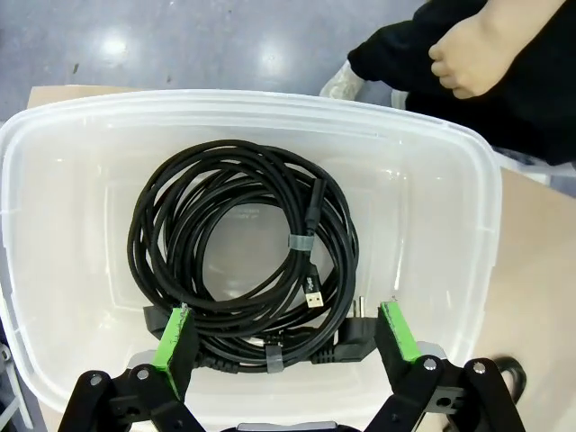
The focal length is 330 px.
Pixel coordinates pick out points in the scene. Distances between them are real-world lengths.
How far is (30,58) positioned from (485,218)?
4.744 feet

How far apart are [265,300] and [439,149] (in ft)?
0.539

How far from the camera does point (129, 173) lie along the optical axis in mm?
253

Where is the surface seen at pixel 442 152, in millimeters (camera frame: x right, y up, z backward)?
(109, 48, -208)

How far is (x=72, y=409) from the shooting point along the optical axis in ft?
0.226

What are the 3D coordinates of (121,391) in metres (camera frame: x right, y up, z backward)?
(-0.053, -0.054, -0.084)

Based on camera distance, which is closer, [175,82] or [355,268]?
[355,268]

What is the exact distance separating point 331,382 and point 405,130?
0.258 meters

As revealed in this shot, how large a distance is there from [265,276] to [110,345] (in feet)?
0.524

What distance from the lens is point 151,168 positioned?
25.5 centimetres

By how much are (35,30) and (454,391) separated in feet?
4.964

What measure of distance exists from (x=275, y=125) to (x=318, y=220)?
2.99 inches

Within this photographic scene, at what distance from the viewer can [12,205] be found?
0.164 metres

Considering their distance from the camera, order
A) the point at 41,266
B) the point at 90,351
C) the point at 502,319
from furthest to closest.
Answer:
the point at 502,319
the point at 90,351
the point at 41,266

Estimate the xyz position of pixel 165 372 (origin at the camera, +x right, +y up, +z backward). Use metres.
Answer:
(-0.040, -0.049, -0.093)

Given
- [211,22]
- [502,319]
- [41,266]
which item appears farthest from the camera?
[211,22]

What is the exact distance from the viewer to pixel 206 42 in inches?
37.30

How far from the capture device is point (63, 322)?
0.228m

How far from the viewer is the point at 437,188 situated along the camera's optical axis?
0.780 ft

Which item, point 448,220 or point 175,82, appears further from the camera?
point 175,82

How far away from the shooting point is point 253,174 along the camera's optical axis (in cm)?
23.8

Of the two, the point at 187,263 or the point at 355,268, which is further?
the point at 355,268

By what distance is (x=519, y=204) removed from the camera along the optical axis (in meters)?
0.314
